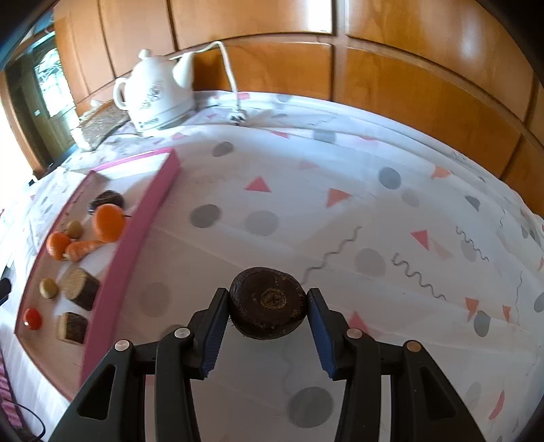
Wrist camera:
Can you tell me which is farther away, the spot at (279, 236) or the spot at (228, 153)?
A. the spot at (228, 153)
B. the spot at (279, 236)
A
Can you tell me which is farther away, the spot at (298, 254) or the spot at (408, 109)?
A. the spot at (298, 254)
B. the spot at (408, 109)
B
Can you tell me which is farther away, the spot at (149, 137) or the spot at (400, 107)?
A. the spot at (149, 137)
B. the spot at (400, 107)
A
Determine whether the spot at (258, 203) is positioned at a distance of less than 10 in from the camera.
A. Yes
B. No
A
